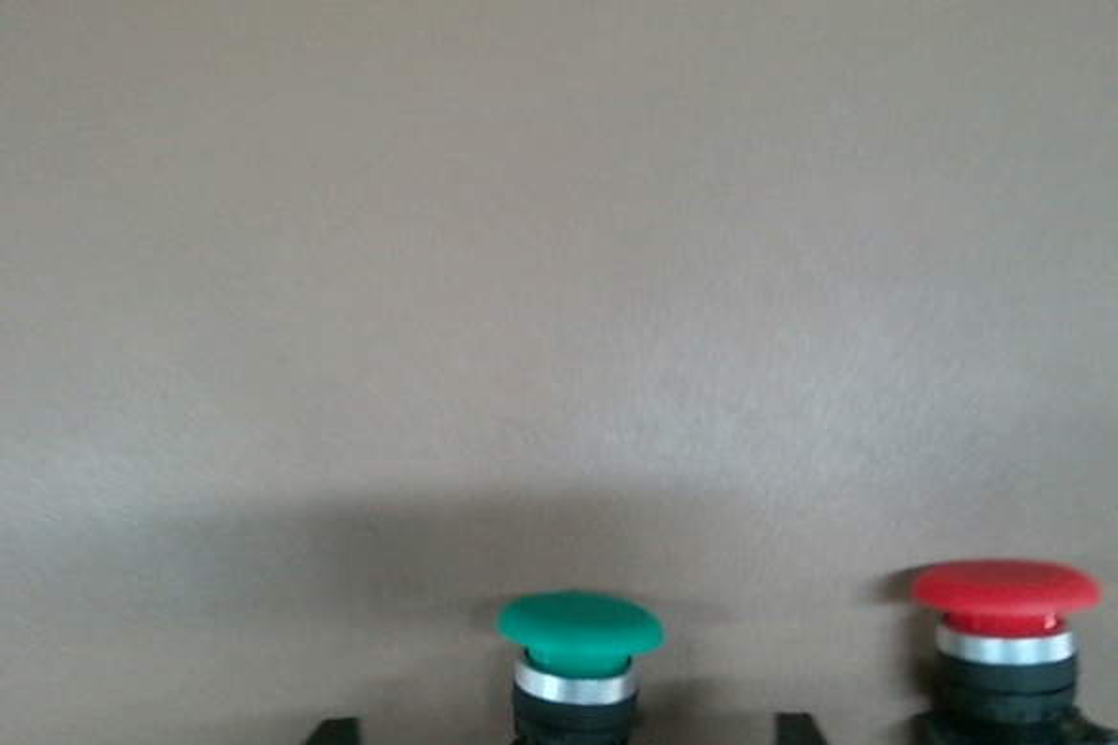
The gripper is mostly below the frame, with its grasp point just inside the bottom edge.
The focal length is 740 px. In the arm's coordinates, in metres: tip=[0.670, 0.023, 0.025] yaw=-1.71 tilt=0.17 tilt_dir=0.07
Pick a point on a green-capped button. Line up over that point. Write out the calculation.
Green-capped button: pixel (573, 740)
Going straight down, the gripper lands at: (568, 732)
Offset right in the picture ≈ 0.001 m
Offset up in the picture ≈ -0.001 m
Picture right, in the arm's axes = (cos(yaw), sin(yaw)) = (cos(-1.71), sin(-1.71)) = (-0.139, -0.990)
Picture up, in the arm's axes = (-sin(yaw), cos(yaw)) = (0.990, -0.139)
Move = offset right × picture right + offset up × picture up = 0.001 × (-0.139, -0.990) + (-0.001) × (0.990, -0.139) = (-0.001, -0.001) m
Target = tip + move = (0.670, 0.023) + (-0.001, -0.001) = (0.669, 0.022) m
Distance to move = √((-0.001)² + (-0.001)²) = 0.001 m
Lined up before moving (within 0.02 m)? 0.001 < 0.02, so yes
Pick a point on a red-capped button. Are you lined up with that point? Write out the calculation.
Red-capped button: pixel (1006, 690)
Going straight down, the gripper lands at: (568, 732)
Offset right in the picture ≈ 0.096 m
Offset up in the picture ≈ 0.009 m
Picture right, in the arm's axes = (cos(yaw), sin(yaw)) = (cos(-1.71), sin(-1.71)) = (-0.139, -0.990)
Picture up, in the arm's axes = (-sin(yaw), cos(yaw)) = (0.990, -0.139)
Move = offset right × picture right + offset up × picture up = 0.096 × (-0.139, -0.990) + 0.009 × (0.990, -0.139) = (-0.004, -0.096) m
Target = tip + move = (0.670, 0.023) + (-0.004, -0.096) = (0.666, -0.073) m
Distance to move = √((-0.004)² + (-0.096)²) = 0.096 m
Lined up (within 0.02 m)? 0.096 ≥ 0.02, so no
